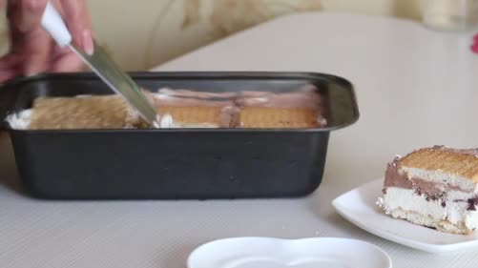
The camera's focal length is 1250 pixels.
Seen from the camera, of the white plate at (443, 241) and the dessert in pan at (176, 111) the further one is the dessert in pan.
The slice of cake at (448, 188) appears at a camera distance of 0.838 metres.
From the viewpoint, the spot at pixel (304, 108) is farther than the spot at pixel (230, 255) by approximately 0.155 metres.
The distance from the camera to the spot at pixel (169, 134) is 0.869 metres.
